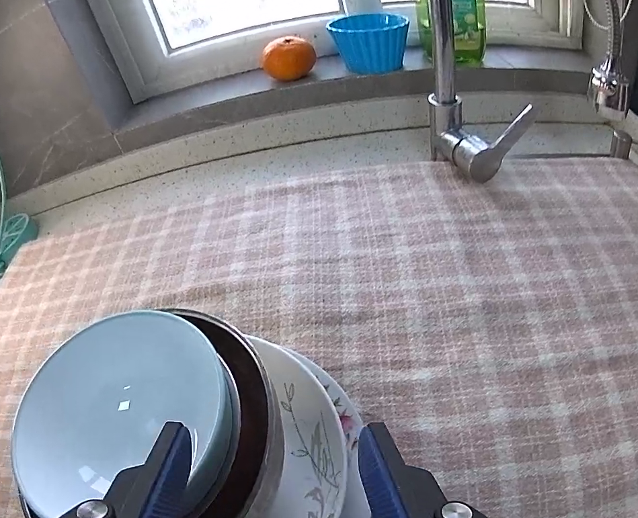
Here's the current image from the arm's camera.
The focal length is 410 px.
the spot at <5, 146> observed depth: 20.9 inches.
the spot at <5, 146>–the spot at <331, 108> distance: 20.8 inches.
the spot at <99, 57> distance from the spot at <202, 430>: 24.3 inches.
